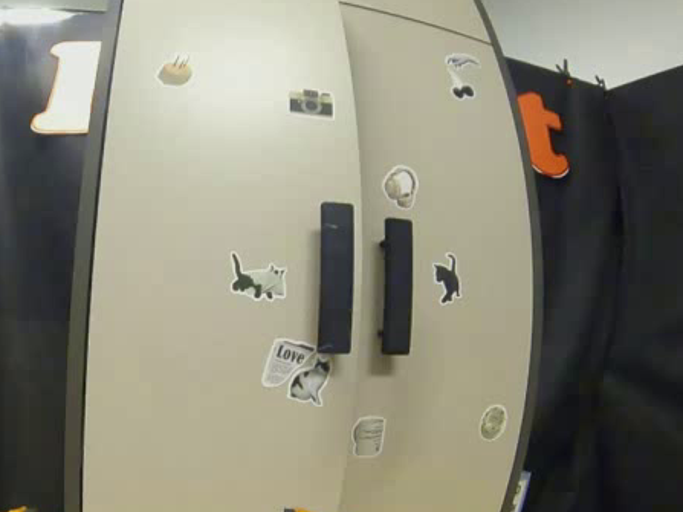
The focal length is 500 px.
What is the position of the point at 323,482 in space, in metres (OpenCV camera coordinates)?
(-0.003, 0.235, 0.413)

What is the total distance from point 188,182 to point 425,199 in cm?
26.2

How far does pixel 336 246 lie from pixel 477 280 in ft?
0.688

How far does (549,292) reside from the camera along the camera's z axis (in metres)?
1.200

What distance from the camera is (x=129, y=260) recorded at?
393 mm

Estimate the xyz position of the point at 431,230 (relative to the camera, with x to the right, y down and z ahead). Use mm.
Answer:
(102, -33, 538)

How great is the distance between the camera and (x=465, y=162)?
0.582 m

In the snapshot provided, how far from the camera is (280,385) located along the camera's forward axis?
16.59 inches

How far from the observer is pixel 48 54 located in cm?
100.3

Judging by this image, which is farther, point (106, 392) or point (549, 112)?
point (549, 112)

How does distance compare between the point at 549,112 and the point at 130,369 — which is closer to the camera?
the point at 130,369

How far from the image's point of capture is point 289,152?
1.515ft

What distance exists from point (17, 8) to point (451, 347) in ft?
4.552

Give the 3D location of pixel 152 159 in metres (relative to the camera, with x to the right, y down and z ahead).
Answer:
(-0.169, -0.104, 0.418)

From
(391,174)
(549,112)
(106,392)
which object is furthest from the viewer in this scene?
(549,112)

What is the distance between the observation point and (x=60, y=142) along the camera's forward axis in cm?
96.7

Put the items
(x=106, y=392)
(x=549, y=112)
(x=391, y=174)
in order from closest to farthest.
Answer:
1. (x=106, y=392)
2. (x=391, y=174)
3. (x=549, y=112)

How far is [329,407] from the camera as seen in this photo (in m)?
0.432

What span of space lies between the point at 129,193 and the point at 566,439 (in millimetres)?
1241

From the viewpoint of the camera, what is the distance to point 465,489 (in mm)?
520

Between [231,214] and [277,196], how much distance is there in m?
0.048

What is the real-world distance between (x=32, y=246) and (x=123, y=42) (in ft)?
2.214
